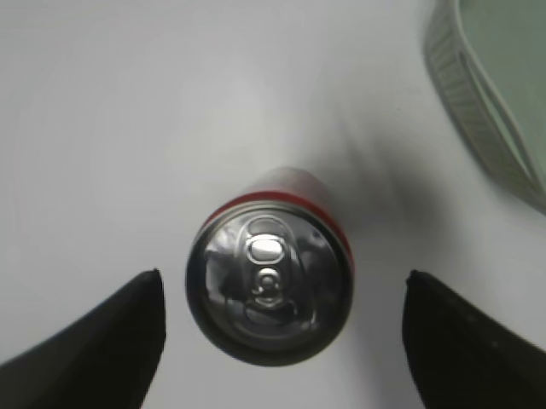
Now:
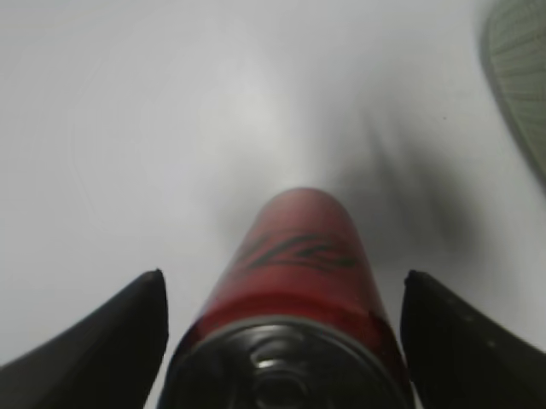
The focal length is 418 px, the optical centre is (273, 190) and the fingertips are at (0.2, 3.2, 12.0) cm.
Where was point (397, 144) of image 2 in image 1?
[362, 132]
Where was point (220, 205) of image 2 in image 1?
[219, 184]
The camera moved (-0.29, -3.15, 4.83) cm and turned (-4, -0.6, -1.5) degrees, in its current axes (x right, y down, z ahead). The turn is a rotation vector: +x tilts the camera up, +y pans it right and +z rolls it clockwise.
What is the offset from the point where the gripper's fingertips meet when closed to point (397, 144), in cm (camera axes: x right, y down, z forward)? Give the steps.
Match in image 1: (362, 132)
Lens distortion: small
Without the rotation = (362, 132) rotated by (4, 0.6, 1.5) degrees = (370, 104)
Disparity in y = 104 - 144 = -40 px
Pixels from centre = 104 - 190 = -86 px
Depth = (focal length * move down - pixels from centre * move ahead) / disparity = (418 * (-3.15) - (-86) * 4.83) / (-40) = (-1316.7 - (-415.38)) / (-40) = -901.32 / (-40) = 22.5 cm
Right of the camera = (x - centre x) * depth / focal length = (397 - 273) * 22.5 / 418 = 6.7 cm
Down from the camera = (y - centre y) * depth / focal length = (144 - 190) * 22.5 / 418 = -2.5 cm
From the fingertips = (right, down, depth) - fingertips = (6.7, -2.5, 22.5) - (0.2, 3.2, 12.0) = (6.5, -5.7, 10.5) cm
Between the fingers? no
